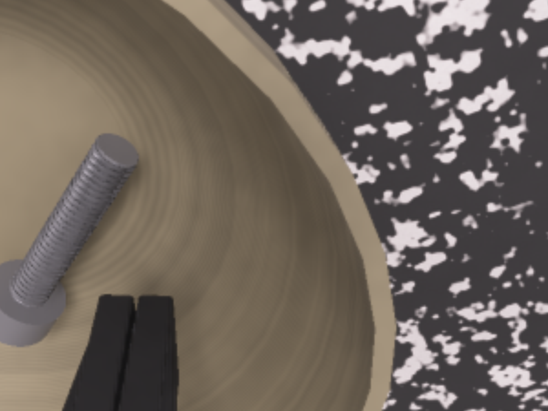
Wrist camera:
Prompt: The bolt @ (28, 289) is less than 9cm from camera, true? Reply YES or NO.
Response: NO

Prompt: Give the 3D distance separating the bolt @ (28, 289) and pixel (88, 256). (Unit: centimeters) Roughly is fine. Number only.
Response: 2

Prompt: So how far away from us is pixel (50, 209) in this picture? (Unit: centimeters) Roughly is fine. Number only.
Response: 16

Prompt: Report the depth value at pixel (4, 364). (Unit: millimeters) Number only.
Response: 178

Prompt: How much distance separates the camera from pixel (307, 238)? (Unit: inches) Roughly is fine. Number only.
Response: 5

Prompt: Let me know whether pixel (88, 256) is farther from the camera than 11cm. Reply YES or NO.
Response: YES

